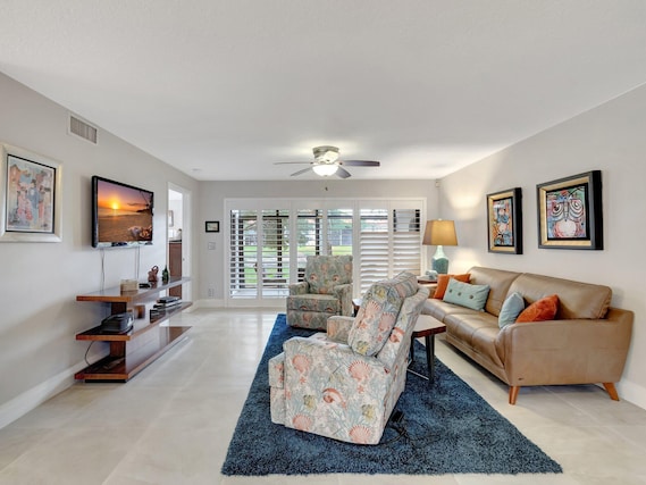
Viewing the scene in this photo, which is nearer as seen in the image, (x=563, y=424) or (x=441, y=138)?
(x=563, y=424)

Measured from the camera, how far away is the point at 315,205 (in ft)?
20.8

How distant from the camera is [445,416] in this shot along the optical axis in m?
2.51

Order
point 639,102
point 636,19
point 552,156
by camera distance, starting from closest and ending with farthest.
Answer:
point 636,19, point 639,102, point 552,156

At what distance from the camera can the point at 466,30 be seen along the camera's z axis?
1.88 metres

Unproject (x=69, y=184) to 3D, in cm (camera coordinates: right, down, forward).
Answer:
(-231, -53, 290)

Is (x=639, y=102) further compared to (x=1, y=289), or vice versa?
(x=639, y=102)

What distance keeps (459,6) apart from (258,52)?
1141 millimetres

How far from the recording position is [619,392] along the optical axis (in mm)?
2852

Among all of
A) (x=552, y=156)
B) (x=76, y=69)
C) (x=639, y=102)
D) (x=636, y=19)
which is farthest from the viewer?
(x=552, y=156)

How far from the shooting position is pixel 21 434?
2.16 m

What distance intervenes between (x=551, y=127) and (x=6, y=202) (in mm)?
4932

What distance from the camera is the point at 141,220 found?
3988mm

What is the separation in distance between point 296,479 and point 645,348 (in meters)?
2.81

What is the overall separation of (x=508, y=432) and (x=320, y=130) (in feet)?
9.90

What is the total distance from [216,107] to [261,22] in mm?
1261

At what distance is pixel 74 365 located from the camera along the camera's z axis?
296 centimetres

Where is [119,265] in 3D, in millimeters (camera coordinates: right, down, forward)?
(-2337, 260, 3680)

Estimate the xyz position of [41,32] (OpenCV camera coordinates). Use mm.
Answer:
(-1591, -1186, 1790)

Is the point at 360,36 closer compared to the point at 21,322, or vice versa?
the point at 360,36

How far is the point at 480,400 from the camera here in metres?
2.76

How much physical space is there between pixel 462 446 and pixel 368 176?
4660mm

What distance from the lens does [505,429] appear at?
2.33 metres
